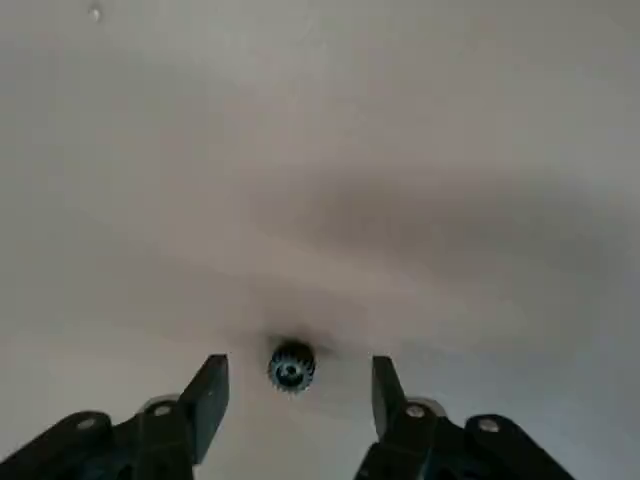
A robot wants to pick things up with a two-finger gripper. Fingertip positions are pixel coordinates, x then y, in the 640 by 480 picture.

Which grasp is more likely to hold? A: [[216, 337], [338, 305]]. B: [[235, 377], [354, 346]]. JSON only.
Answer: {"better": "B", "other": "misses"}

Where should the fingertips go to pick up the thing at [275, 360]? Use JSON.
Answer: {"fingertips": [[251, 349], [335, 378]]}

